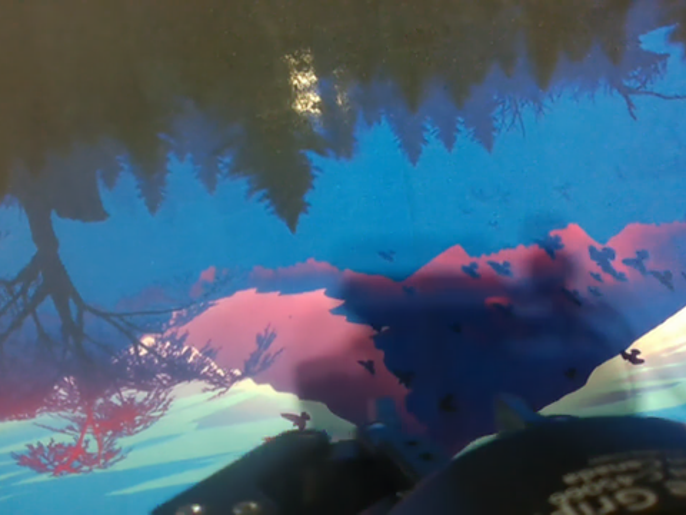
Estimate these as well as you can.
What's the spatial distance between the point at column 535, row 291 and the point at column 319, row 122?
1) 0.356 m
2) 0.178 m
2)
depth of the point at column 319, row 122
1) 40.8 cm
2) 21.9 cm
1)
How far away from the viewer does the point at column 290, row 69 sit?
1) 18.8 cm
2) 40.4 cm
2)
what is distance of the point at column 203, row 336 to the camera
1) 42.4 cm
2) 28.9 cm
1)
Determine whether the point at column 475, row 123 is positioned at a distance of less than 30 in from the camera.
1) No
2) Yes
2)
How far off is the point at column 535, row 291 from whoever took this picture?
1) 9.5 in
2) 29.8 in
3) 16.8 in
3)
